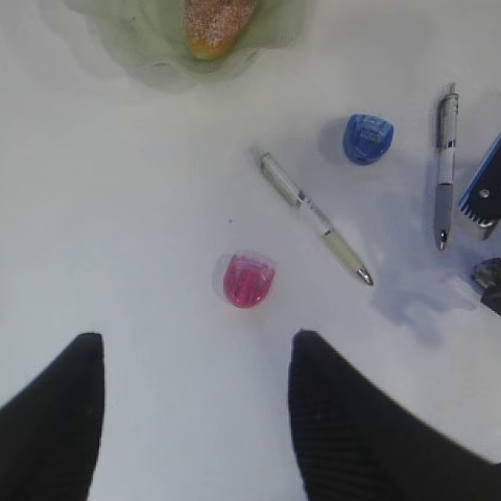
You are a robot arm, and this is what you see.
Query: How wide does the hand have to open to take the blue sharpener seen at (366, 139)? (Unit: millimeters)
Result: I'd put it at 39 millimeters.
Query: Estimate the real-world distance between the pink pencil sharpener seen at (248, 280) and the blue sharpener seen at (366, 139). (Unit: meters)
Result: ~0.155 meters
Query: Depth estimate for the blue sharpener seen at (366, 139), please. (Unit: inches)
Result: Its depth is about 16.9 inches.
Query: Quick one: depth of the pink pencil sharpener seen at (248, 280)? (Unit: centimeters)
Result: About 40.9 centimeters.
